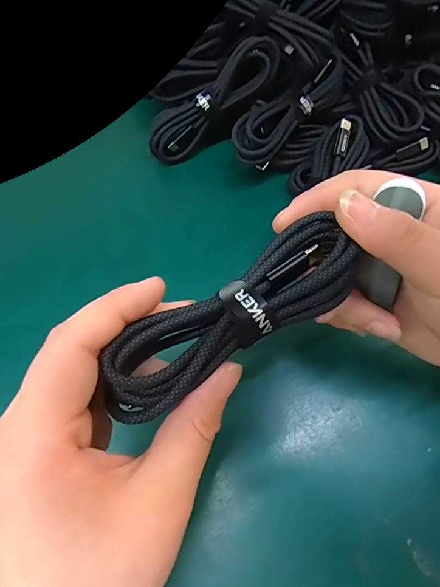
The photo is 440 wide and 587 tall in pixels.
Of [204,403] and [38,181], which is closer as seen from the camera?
[204,403]

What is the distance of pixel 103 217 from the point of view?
11.81 inches

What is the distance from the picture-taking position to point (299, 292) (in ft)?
0.47

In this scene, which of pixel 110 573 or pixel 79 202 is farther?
pixel 79 202

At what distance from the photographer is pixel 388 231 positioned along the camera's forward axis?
0.13 meters

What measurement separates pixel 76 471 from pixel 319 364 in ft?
0.59

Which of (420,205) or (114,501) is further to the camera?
(420,205)

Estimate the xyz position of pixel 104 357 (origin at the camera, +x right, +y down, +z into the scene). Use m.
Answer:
(-0.038, 0.021, 0.122)

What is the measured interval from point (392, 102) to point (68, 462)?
12.32 inches

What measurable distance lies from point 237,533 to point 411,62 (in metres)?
0.38

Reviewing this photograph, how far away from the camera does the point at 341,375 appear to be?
0.808 feet

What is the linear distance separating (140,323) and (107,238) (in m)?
0.17

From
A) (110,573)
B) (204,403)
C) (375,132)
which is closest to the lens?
(110,573)

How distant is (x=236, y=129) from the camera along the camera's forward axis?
0.26 meters

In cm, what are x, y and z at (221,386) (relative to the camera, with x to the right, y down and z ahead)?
(0.1, 3.4, 13.5)

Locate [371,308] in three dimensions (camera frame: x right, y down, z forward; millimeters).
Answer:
(69, 7, 168)

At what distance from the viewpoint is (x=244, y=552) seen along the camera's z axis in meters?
0.21

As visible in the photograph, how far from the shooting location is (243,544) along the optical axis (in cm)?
21.0

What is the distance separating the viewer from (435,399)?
0.23m

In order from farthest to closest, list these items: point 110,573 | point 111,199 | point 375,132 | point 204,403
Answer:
point 111,199 > point 375,132 > point 204,403 > point 110,573

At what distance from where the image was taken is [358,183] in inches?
6.15

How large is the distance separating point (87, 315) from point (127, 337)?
0.67 inches
